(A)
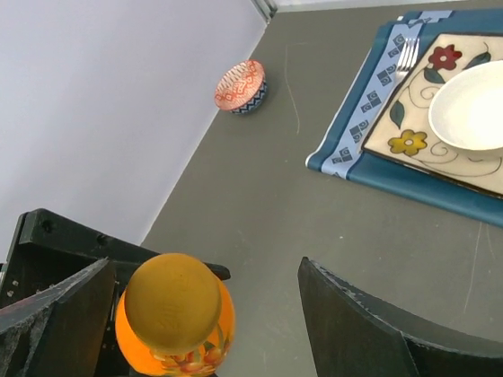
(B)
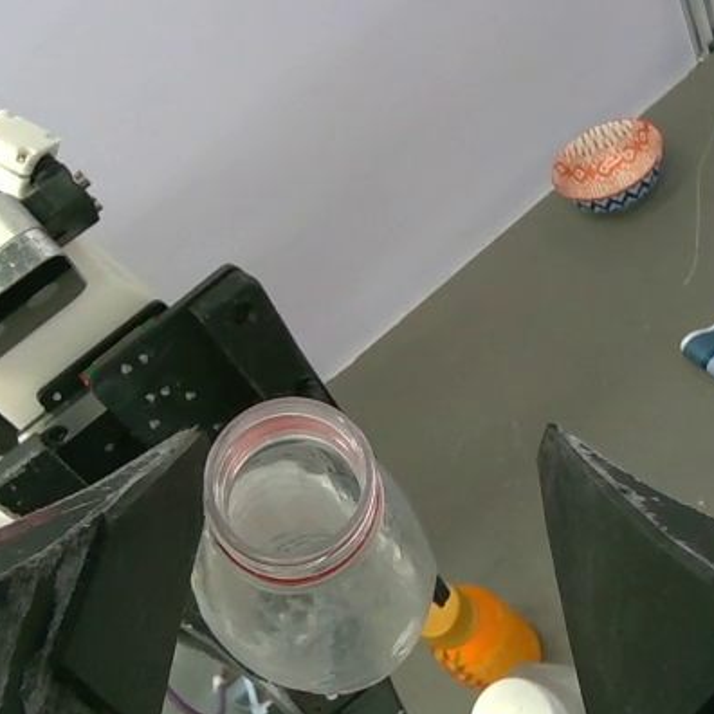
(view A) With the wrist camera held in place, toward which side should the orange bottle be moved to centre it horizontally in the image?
right
